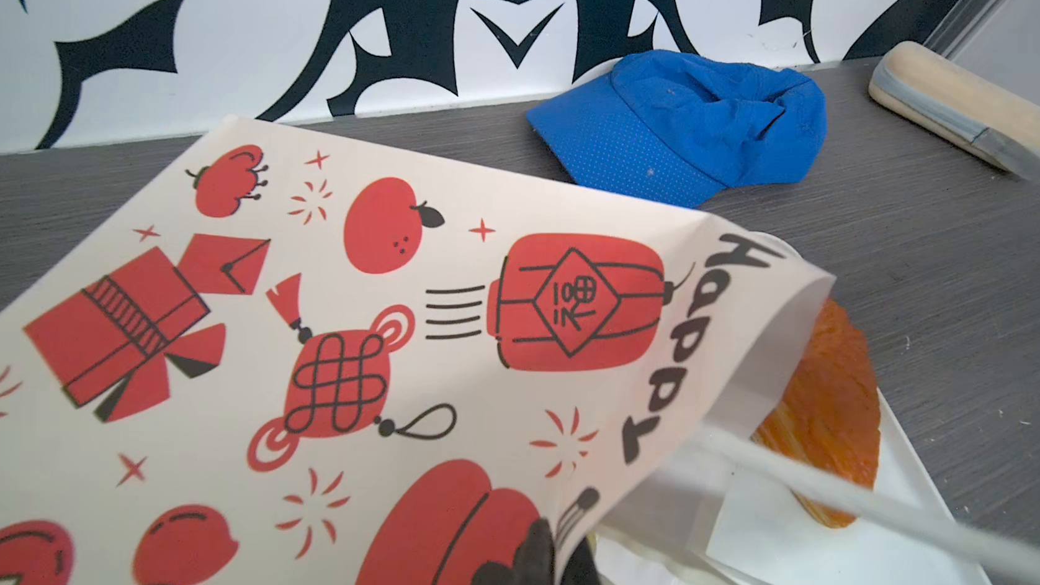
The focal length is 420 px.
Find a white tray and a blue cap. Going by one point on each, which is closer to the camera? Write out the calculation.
White tray: at (877, 579), depth ≈ 24.1 cm
Blue cap: at (674, 128), depth ≈ 34.0 cm
Comparison: 24.1 < 34.0
Closer: white tray
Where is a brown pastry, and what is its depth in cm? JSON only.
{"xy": [823, 423], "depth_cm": 24.1}
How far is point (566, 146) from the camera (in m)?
0.333
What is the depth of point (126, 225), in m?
0.184
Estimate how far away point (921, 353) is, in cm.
32.1
